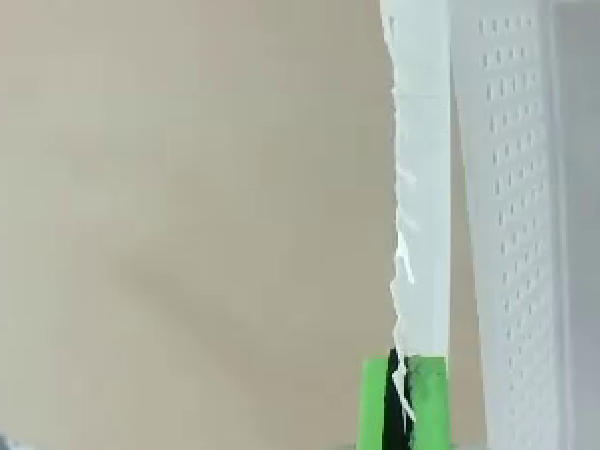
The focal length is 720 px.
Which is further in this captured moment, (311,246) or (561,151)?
(311,246)

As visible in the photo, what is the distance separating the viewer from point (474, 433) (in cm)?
37.1

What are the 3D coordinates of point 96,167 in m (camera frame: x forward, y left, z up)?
(0.486, 0.142, 0.038)

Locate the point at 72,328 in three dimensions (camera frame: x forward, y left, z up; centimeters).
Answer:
(56.3, 18.6, -8.2)

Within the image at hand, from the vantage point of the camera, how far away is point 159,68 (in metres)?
0.43

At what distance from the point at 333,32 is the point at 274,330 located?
0.591 ft

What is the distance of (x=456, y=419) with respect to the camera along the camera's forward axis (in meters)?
0.38

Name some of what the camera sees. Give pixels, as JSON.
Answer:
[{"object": "sheet", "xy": [418, 110]}]

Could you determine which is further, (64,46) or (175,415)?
(175,415)

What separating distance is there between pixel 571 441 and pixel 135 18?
0.35 m

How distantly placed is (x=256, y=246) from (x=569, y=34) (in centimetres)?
21.6

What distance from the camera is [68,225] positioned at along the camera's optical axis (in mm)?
523

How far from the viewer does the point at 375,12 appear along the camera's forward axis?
336 millimetres

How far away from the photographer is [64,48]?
474 mm

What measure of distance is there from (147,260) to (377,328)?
17.4 cm

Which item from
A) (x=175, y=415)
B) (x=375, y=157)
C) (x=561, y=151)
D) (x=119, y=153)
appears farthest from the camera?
(x=175, y=415)

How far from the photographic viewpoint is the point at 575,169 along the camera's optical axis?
29.7cm

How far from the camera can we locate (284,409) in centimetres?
44.8
